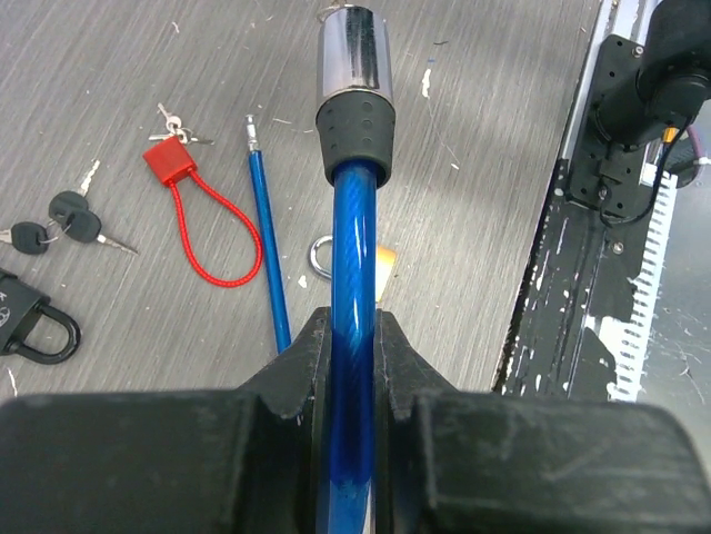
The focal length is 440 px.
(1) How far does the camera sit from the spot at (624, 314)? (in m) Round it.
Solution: 0.42
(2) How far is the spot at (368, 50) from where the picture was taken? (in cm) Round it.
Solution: 13
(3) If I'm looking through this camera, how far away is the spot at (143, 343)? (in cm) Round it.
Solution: 36
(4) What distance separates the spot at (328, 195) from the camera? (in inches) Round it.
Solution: 16
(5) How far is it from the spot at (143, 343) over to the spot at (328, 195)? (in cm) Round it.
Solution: 20
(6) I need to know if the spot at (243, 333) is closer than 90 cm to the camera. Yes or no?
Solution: Yes.
